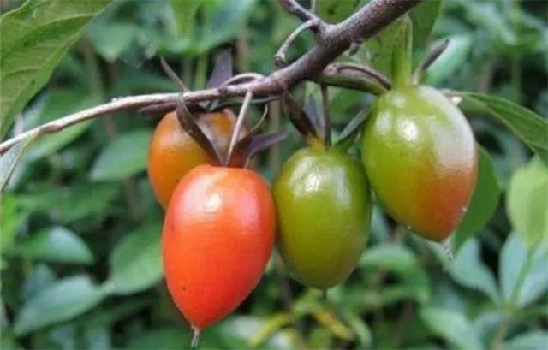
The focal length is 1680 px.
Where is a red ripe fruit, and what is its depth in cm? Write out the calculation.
Position in the image: (217, 240)
Opposite edges: (198, 329), (232, 169)
Size in the image = √((232 − 198)² + (329 − 169)²) = 164 px
Real size ≈ 2.5 cm
Depth = focal length × real size ÷ size in the image = 1680 × 2.5 ÷ 164 = 25.6 cm
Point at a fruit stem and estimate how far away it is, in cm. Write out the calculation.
Position in the image: (239, 123)
Opposite edges: (226, 163), (250, 91)
Size in the image = √((250 − 226)² + (163 − 91)²) = 76 px
Real size ≈ 1.2 cm
Depth = focal length × real size ÷ size in the image = 1680 × 1.2 ÷ 76 = 26.5 cm
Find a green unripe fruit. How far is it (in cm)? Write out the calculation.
Position in the image: (421, 159)
Opposite edges: (401, 87), (442, 240)
Size in the image = √((442 − 401)² + (240 − 87)²) = 158 px
Real size ≈ 2.4 cm
Depth = focal length × real size ÷ size in the image = 1680 × 2.4 ÷ 158 = 25.5 cm
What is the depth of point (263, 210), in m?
0.256
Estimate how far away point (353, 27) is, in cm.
25.4
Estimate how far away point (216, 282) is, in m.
0.254
